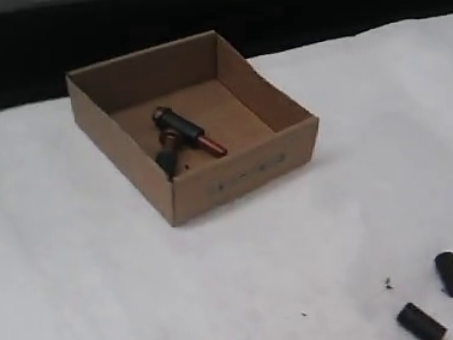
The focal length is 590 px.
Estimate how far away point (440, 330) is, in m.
0.420
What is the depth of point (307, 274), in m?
0.453
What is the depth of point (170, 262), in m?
0.440
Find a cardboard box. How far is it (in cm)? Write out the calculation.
Location: (237, 182)
Edge pixels: (108, 158), (265, 79)
Apparent size = √((265 − 108)² + (158 − 79)²) = 176 px
True size ≈ 15.6 cm
Depth = focal length × true size / apparent size = 590 × 15.6 / 176 = 52.3 cm
